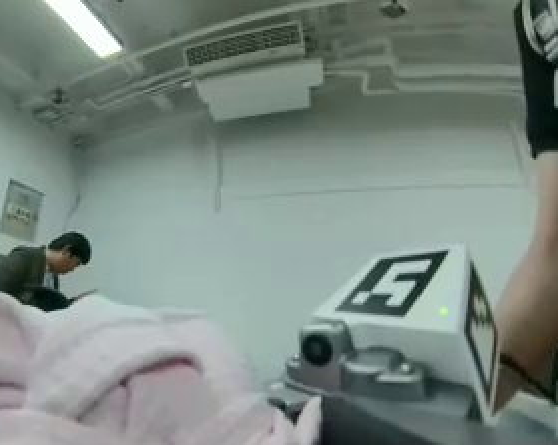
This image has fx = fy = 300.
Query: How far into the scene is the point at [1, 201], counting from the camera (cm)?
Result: 191.8 cm.
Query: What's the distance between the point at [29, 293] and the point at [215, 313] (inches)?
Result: 62.9 in.
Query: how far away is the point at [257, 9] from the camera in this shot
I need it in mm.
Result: 2237 mm.
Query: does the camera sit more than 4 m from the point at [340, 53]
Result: No.
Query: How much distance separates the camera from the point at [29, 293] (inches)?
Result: 34.0 in.
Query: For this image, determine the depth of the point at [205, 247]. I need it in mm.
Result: 2497 mm.
